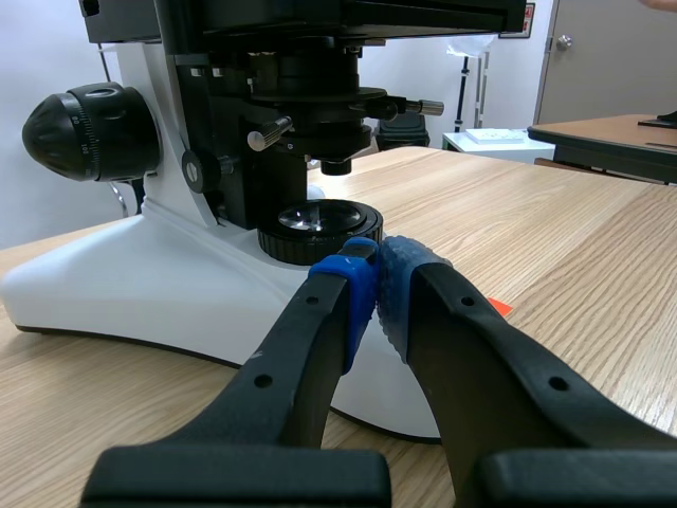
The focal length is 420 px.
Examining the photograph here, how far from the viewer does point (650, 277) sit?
31.9 centimetres

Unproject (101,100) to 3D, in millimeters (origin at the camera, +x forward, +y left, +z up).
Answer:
(224, 131, 88)

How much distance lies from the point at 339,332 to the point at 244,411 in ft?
0.128

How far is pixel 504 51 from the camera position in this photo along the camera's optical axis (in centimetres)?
250.8

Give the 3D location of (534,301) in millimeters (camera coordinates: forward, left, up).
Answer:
(294, -137, -28)

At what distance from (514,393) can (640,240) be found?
1.312 ft

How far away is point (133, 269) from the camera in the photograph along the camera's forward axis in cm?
23.6

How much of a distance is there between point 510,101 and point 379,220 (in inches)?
112.47

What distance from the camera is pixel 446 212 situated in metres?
0.465

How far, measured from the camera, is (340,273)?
0.106 metres

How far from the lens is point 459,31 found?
0.158 meters

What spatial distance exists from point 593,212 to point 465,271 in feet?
0.710

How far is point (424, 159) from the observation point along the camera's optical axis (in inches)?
27.27

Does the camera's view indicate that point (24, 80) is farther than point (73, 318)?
Yes

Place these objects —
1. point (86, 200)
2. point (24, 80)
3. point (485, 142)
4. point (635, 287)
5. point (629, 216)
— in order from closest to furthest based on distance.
point (635, 287)
point (629, 216)
point (24, 80)
point (86, 200)
point (485, 142)

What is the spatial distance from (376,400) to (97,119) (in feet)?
0.666

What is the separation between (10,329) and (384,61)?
7.246 feet

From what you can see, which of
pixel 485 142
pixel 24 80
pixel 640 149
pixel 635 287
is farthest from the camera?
pixel 485 142

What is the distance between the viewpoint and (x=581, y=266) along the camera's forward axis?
0.340 metres

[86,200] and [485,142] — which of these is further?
[485,142]

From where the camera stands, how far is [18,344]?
0.265 m

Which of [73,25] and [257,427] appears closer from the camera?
[257,427]

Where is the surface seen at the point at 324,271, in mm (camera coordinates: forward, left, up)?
(107, 5, -3)
